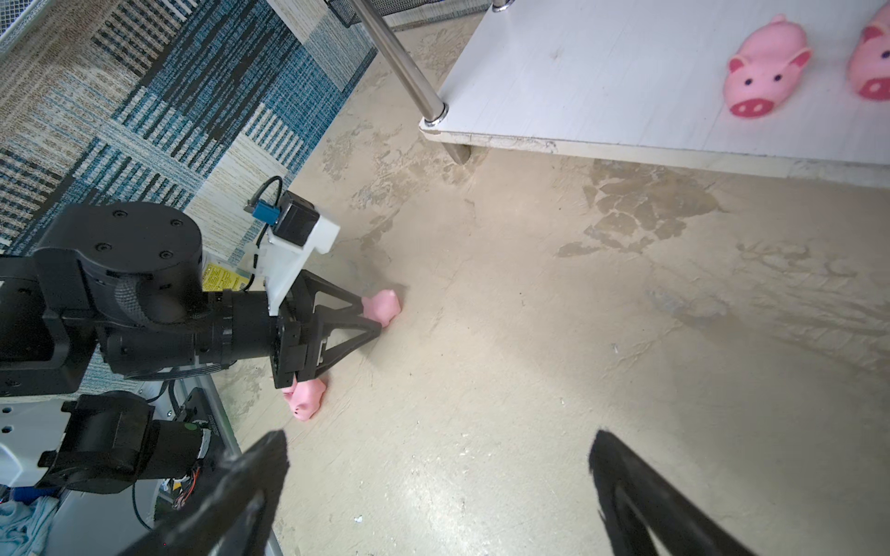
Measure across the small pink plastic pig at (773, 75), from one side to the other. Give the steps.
Real size ≈ 3.5 cm
Edge pixels: (739, 49), (793, 90)
Apparent size = √((793 − 739)² + (90 − 49)²) = 68 px
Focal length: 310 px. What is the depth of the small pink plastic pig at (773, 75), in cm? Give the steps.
Distance = focal length × real size ÷ apparent size = 310 × 3.5 ÷ 68 = 16.0 cm
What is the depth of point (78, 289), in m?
0.184
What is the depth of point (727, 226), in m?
0.225
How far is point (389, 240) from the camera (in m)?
0.409
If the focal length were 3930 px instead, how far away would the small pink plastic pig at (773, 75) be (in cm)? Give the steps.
Distance = focal length × real size ÷ apparent size = 3930 × 3.5 ÷ 68 = 202.3 cm
